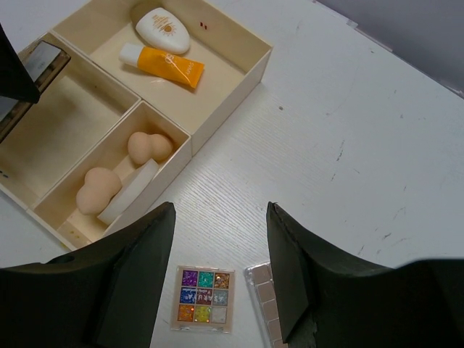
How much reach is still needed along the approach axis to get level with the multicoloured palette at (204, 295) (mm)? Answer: The along-axis distance from the fingertips to the multicoloured palette at (204, 295) works out to 22 mm.
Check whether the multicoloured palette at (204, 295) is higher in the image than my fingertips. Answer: Nope.
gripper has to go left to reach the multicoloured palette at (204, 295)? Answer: Yep
